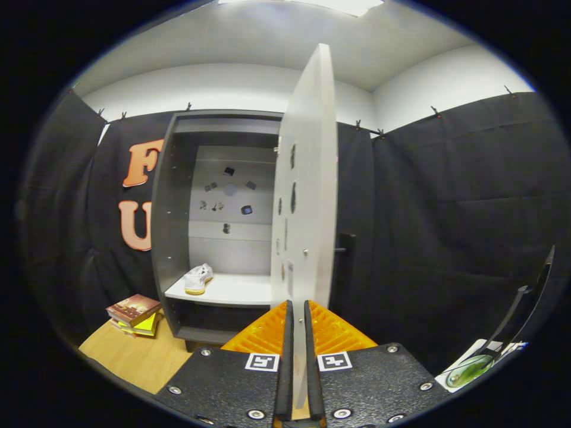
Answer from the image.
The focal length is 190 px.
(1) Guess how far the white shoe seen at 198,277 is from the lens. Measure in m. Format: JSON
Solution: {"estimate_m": 0.521}
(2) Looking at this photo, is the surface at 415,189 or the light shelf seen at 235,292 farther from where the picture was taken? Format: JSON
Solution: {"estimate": "surface at 415,189"}
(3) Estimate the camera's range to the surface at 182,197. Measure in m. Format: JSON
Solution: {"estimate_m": 0.657}
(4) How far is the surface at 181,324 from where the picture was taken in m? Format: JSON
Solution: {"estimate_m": 0.532}
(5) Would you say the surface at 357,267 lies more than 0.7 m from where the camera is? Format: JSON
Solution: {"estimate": true}
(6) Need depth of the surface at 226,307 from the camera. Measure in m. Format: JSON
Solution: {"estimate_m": 0.708}
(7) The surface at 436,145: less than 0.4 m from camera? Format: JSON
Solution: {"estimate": false}
